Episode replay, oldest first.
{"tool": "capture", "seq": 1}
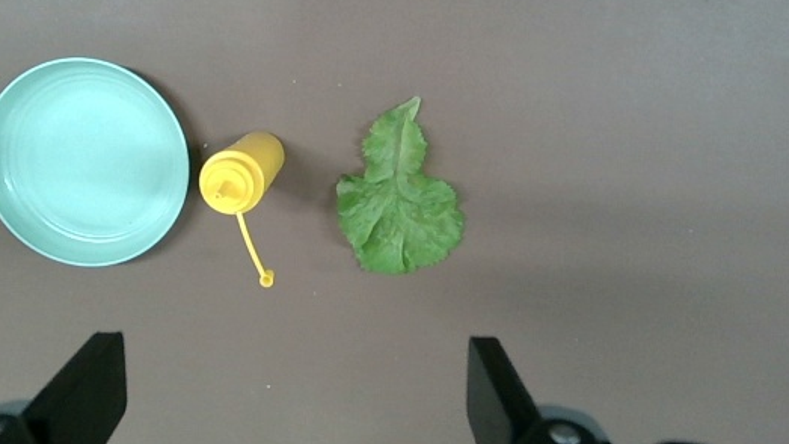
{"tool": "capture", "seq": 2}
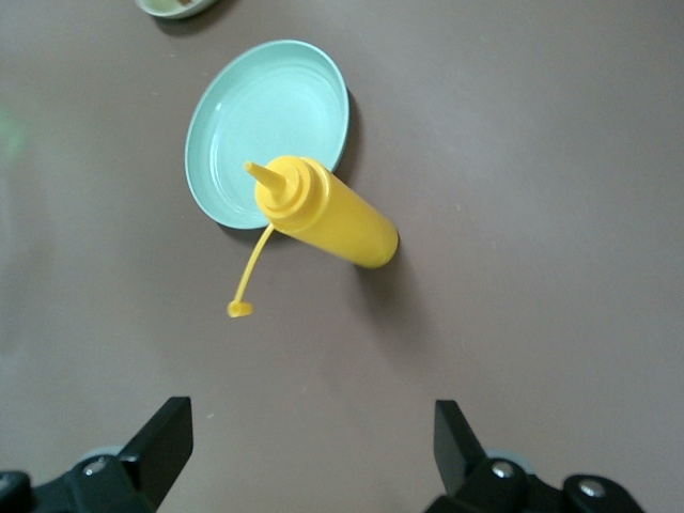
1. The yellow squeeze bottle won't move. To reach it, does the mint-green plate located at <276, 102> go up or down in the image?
down
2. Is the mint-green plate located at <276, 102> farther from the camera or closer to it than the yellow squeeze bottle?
farther
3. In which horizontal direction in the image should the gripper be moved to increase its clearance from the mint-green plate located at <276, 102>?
right
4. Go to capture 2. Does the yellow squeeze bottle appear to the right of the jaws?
no
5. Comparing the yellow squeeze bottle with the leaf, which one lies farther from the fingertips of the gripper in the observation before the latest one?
the leaf
